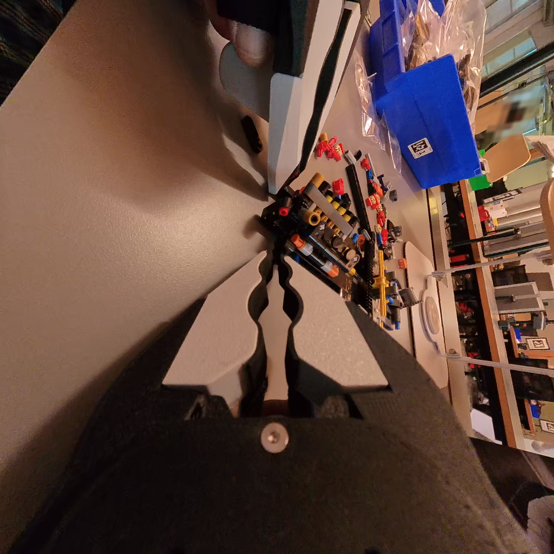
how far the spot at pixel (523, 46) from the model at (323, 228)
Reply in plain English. A straight line from the spot at pixel (523, 46) to the model at (323, 228) would be 341.3 inches long.
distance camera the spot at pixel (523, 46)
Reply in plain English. The spot at pixel (523, 46) sits 196.4 inches from the camera.
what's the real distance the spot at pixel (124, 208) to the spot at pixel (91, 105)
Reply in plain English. The Euclidean distance from the spot at pixel (124, 208) to the spot at pixel (91, 105) measures 1.7 inches.
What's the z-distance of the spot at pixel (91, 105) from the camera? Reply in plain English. From where the picture was taken, the spot at pixel (91, 105) is about 3.8 inches away.
